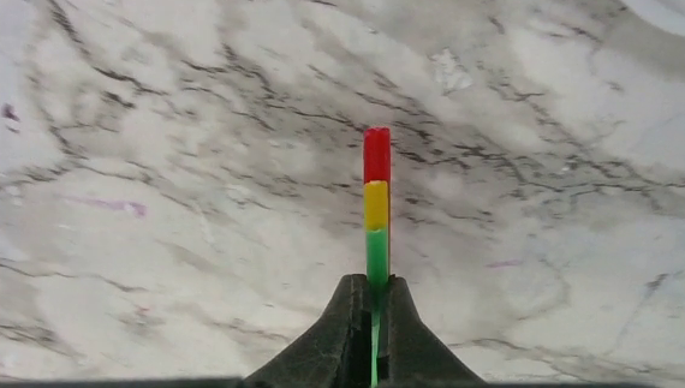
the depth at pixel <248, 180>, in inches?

5.9 inches

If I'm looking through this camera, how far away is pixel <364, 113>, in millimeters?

133 millimeters

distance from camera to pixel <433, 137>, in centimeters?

13.5 centimeters

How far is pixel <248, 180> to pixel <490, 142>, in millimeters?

68 millimeters

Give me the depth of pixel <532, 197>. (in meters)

0.142 meters

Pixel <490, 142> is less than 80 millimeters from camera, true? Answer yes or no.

no

